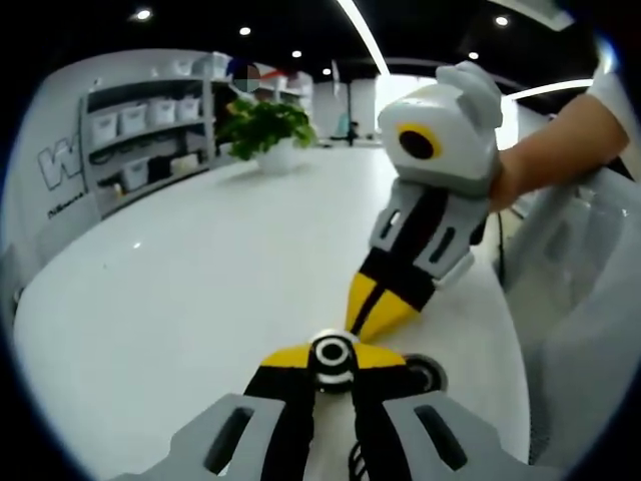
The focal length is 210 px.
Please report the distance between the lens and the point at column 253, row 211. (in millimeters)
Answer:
395 mm
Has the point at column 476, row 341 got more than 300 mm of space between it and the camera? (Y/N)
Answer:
N
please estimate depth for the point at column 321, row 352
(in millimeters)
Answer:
117 mm
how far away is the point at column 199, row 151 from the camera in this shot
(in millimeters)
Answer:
2251 mm
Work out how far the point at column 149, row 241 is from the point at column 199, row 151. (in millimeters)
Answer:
2665 mm
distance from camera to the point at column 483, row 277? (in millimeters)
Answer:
201 mm
